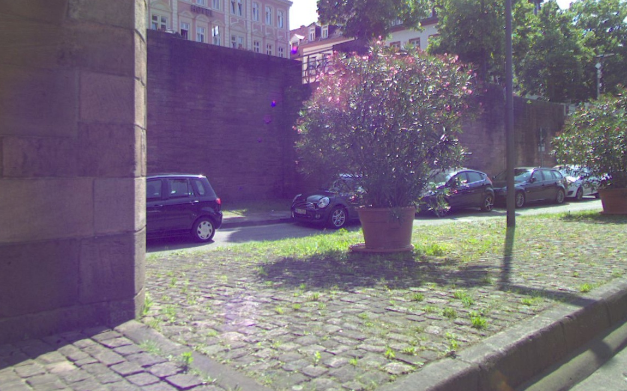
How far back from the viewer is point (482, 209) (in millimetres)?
19868

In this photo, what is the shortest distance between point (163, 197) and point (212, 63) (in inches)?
339

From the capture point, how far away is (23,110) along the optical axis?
3019 millimetres

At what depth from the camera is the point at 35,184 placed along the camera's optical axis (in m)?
3.12

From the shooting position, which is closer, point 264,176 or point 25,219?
point 25,219

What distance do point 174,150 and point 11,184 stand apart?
14968 millimetres

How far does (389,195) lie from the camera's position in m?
6.72

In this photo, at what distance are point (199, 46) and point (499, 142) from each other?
14.7 meters

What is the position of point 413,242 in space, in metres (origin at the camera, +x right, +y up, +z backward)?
(1.32, -0.60, -7.62)

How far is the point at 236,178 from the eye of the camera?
1965cm

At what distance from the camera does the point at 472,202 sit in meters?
18.8

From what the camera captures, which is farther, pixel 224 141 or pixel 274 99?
pixel 274 99

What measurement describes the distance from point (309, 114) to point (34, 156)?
4306mm

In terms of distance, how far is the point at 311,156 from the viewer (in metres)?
7.48

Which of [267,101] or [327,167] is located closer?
[327,167]

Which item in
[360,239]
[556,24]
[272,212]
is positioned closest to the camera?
[360,239]

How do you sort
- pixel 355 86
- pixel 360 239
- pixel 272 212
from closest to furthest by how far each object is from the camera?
pixel 355 86
pixel 360 239
pixel 272 212

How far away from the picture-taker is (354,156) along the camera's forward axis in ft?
21.6

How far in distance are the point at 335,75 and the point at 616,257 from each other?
3.95 m

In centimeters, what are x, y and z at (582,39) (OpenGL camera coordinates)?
(1767, 1004, -3779)

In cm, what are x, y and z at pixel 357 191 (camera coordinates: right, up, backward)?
(58, 6, -748)

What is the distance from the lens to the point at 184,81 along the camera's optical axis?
1786 centimetres

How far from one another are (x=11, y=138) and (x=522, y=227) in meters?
9.02
